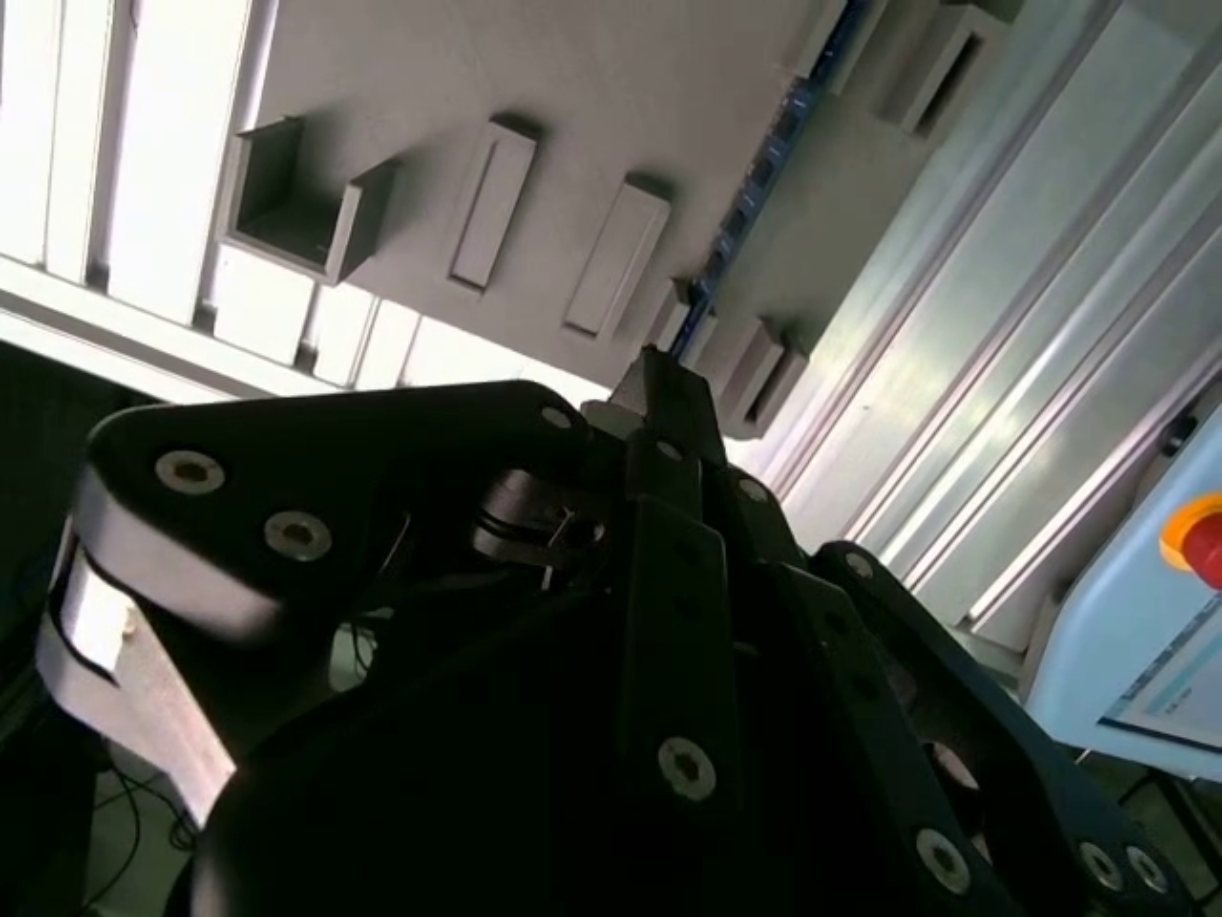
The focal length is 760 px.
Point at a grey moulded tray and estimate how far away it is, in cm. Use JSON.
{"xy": [319, 237], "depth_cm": 24.7}
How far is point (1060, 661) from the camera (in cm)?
32.1
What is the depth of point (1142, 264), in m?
0.27
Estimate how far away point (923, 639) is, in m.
0.11
